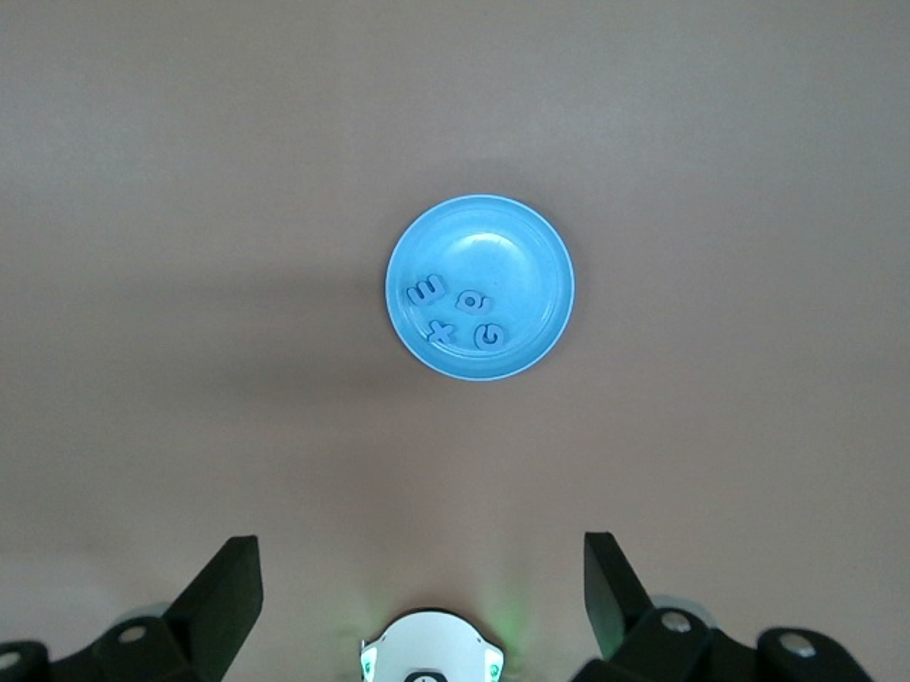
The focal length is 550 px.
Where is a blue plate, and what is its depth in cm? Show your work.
Location: (478, 277)
Edges: (386, 287), (573, 287)
Size in pixels = 573 - 386 = 187 px
Real size ≈ 19.7 cm
Depth = focal length × real size / size in pixels = 550 × 19.7 / 187 = 57.9 cm
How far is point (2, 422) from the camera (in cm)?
65.5
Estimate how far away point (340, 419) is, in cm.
64.7
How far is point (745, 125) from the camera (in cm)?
55.3
